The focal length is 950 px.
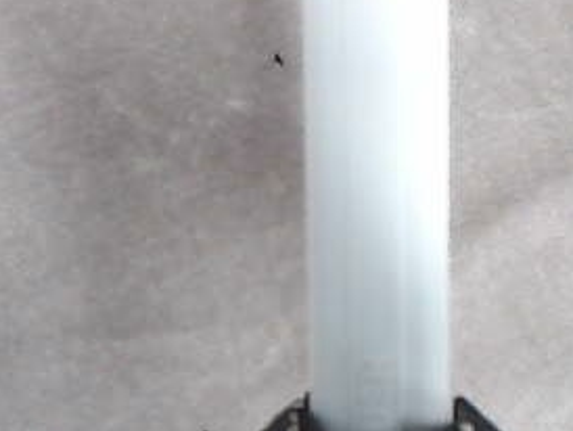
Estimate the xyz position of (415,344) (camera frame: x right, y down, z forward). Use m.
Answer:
(0.015, 0.015, 0.113)

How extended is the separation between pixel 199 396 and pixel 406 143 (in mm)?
184

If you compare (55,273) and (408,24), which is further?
(55,273)

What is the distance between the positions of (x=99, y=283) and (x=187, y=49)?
81 millimetres

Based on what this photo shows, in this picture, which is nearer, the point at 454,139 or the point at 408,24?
the point at 408,24

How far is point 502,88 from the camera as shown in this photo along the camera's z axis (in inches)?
12.26

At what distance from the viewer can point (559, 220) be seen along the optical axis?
0.976 feet

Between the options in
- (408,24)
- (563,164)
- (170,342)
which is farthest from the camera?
(563,164)

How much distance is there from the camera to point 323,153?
112 mm

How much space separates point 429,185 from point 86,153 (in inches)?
8.13

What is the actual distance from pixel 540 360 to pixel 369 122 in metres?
0.196

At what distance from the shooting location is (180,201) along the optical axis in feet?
0.975

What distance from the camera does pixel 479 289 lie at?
11.42 inches

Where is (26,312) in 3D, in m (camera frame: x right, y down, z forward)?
(-0.075, 0.029, 0.286)

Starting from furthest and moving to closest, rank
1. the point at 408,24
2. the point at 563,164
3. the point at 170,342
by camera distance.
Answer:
the point at 563,164 > the point at 170,342 > the point at 408,24

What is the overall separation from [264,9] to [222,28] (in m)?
0.015

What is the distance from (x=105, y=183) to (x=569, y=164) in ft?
0.485

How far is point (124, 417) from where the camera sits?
27.6cm

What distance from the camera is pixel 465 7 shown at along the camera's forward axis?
321 millimetres

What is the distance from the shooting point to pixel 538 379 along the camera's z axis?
282 millimetres

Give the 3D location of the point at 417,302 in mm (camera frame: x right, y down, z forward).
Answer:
(16, 10, 112)

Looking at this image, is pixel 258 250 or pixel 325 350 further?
pixel 258 250

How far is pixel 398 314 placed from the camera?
11.2 cm
